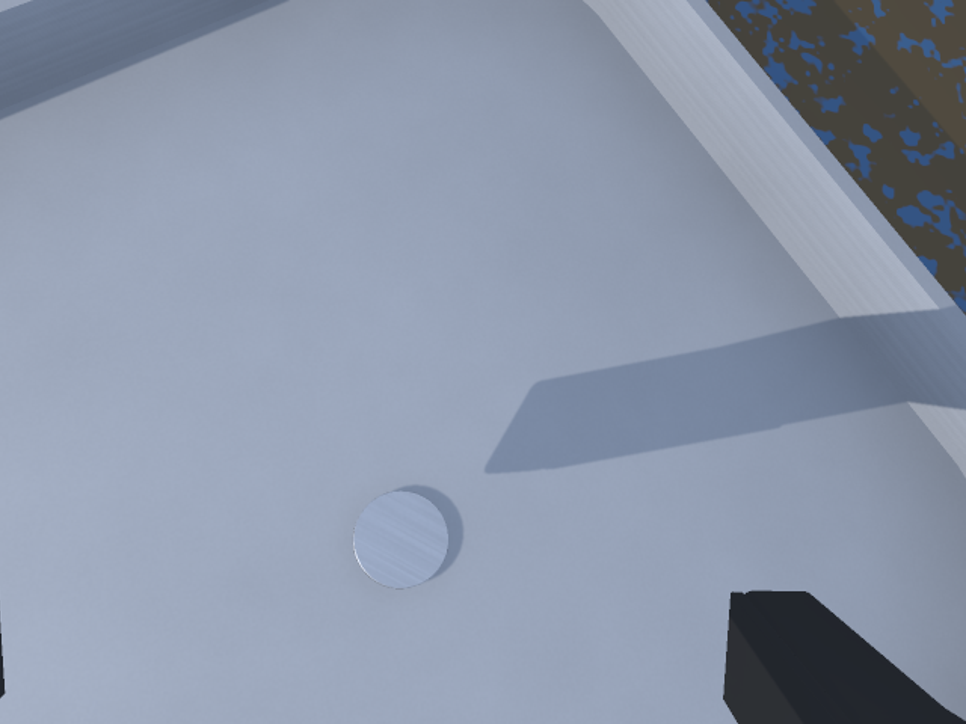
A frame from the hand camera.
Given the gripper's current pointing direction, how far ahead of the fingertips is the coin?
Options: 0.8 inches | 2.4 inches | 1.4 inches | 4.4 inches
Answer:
2.4 inches
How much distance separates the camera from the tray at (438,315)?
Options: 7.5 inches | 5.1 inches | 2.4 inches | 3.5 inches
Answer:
7.5 inches
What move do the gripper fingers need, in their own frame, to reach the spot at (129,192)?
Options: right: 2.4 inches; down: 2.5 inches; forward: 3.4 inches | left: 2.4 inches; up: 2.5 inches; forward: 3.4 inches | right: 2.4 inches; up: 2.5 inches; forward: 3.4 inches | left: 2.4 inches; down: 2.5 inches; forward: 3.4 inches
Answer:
left: 2.4 inches; up: 2.5 inches; forward: 3.4 inches
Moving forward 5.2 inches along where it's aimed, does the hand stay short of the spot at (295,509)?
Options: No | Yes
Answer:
No
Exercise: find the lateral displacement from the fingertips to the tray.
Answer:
right: 0.3 inches
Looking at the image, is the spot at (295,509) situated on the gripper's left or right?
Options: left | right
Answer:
left
